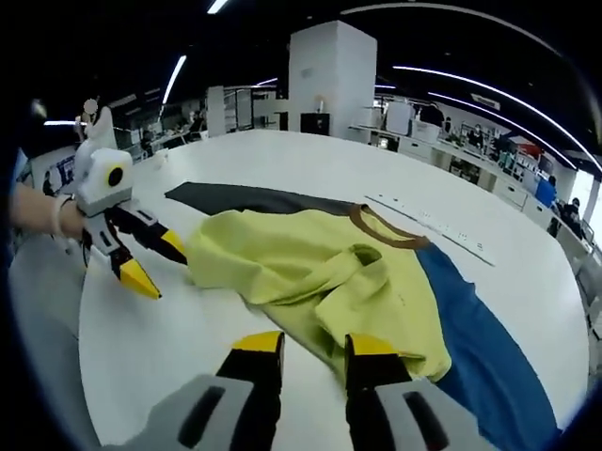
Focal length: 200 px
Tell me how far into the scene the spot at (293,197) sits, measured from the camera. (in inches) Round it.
14

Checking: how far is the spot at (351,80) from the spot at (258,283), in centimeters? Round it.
300

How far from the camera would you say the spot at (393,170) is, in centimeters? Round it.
58

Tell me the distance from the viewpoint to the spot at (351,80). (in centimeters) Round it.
205

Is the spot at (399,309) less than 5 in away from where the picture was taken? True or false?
False

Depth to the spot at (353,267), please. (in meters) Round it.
0.20

